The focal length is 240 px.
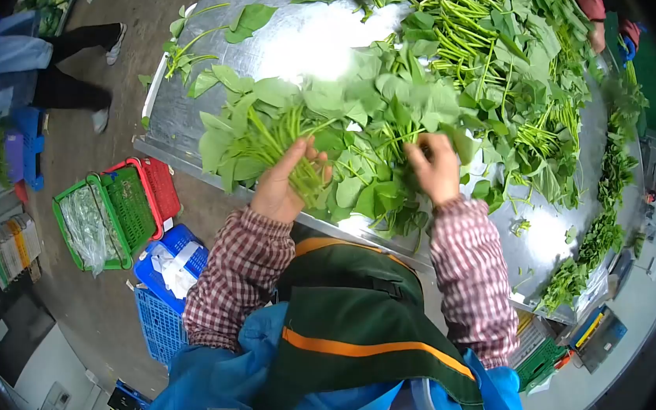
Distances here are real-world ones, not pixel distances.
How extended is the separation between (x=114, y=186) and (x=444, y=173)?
1113 millimetres

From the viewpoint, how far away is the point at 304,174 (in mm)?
296

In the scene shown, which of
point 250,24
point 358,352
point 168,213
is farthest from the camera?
point 168,213

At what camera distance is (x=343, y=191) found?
0.403 metres

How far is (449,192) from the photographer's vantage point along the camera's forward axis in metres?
0.305

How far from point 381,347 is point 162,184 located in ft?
4.244

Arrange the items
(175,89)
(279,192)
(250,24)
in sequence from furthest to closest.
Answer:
1. (175,89)
2. (250,24)
3. (279,192)

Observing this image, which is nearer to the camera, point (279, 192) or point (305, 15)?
point (279, 192)

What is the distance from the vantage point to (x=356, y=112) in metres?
0.312

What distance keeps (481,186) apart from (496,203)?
5.1cm

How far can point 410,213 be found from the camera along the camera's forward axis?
44.3cm

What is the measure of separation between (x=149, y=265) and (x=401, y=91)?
1617 millimetres

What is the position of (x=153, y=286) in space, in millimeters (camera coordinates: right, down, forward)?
(-1152, 534, 1215)

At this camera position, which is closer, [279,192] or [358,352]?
[358,352]

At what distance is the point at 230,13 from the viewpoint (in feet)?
1.012

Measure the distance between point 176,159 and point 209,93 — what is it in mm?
134

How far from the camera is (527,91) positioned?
0.278 metres

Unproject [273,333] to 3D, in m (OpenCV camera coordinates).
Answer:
(-0.050, 0.120, 0.198)

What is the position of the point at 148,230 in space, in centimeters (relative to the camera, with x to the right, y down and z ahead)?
(-88.6, 12.0, 94.1)

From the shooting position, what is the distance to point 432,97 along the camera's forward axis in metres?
0.307

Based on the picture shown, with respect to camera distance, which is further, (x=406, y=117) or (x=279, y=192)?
(x=406, y=117)

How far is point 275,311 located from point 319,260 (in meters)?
0.168

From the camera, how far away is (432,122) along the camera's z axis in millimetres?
344
